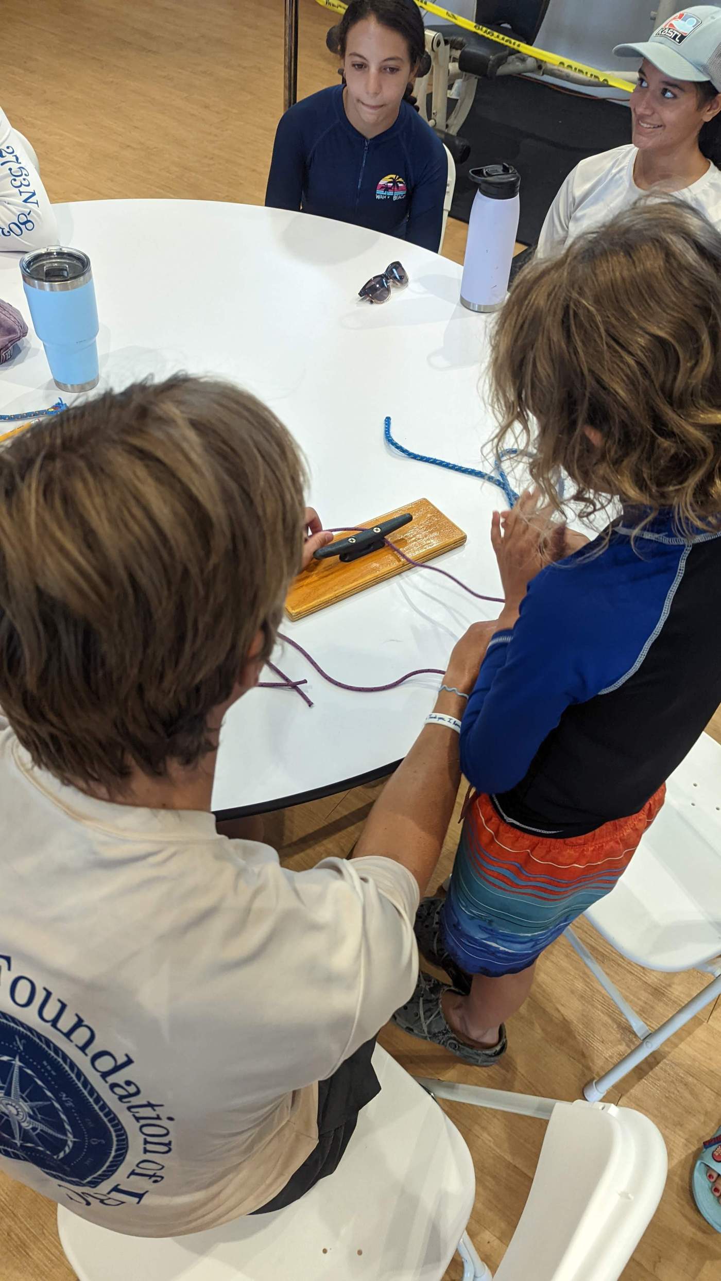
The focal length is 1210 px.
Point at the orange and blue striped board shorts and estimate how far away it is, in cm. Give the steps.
Position in the image: (528, 885)
Opposite edges: (443, 936), (664, 796)
Apparent size = sqrt((664 - 443)**2 + (936 - 796)**2) = 262 px
Real size ~ 32.9 cm
Distance = focal length * real size / apparent size = 1210 * 32.9 / 262 = 151.9 cm
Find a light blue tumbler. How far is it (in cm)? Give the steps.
Position in the image: (64, 314)
Opposite edges: (50, 248), (80, 391)
Apparent size = sqrt((80 - 50)**2 + (391 - 248)**2) = 146 px
Real size ~ 20.5 cm
Distance = focal length * real size / apparent size = 1210 * 20.5 / 146 = 169.9 cm
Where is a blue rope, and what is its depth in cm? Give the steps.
Position in the image: (457, 466)
Opposite edges: (383, 433), (517, 496)
Apparent size = sqrt((517 - 383)**2 + (496 - 433)**2) = 148 px
Real size ~ 21.4 cm
Distance = focal length * real size / apparent size = 1210 * 21.4 / 148 = 175.0 cm
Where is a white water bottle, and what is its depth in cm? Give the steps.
Position in the image: (491, 237)
Opposite edges: (482, 310), (500, 164)
Apparent size = sqrt((500 - 482)**2 + (310 - 164)**2) = 147 px
Real size ~ 24.2 cm
Distance = focal length * real size / apparent size = 1210 * 24.2 / 147 = 199.2 cm
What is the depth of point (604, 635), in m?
1.243
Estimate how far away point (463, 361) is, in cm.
197.3
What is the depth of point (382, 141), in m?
2.431
